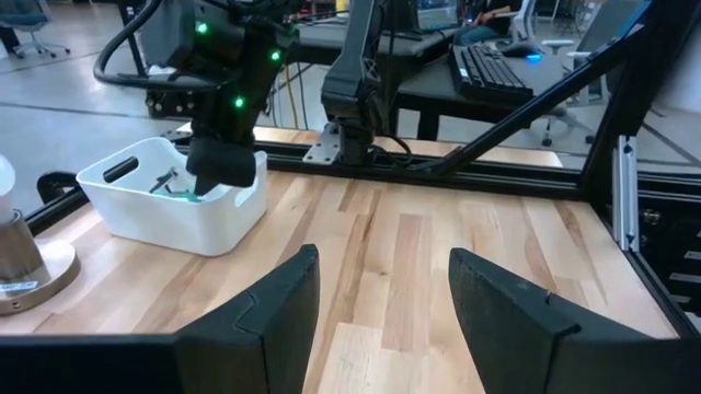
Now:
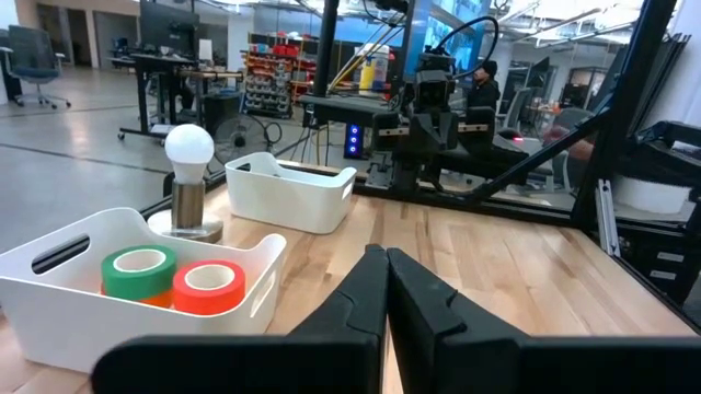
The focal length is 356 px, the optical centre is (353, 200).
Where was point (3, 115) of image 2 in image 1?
[6, 70]
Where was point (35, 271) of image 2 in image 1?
out of view
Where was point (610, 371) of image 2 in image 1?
on the gripper
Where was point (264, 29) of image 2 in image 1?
out of view
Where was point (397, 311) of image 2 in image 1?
on the gripper
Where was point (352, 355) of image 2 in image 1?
on the gripper
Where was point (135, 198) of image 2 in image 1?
hidden
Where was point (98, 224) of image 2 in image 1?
out of view
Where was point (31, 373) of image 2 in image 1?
out of view
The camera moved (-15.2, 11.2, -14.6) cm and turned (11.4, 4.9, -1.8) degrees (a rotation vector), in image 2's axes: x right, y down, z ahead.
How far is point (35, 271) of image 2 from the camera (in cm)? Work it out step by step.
Same point in image 1: out of view, so can't triangulate
Depth ≈ 27.4 cm
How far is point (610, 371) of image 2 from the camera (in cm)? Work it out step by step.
Same point in image 1: it moves with the camera, so can't triangulate
Depth ≈ 3.5 cm
